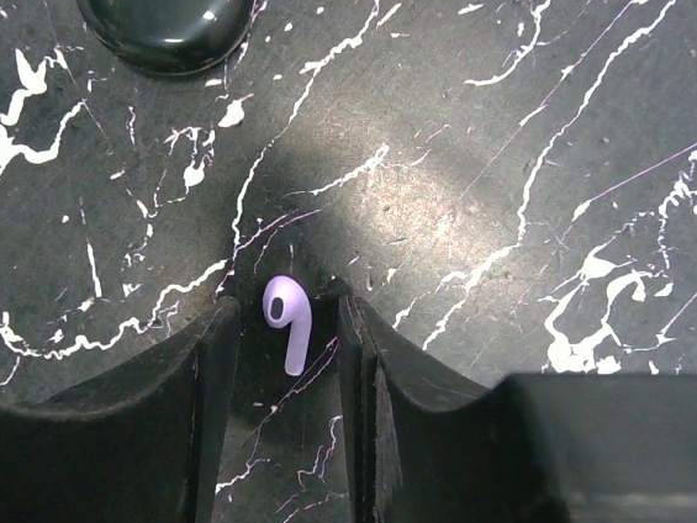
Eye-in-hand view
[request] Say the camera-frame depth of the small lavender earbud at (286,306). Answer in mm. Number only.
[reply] 149
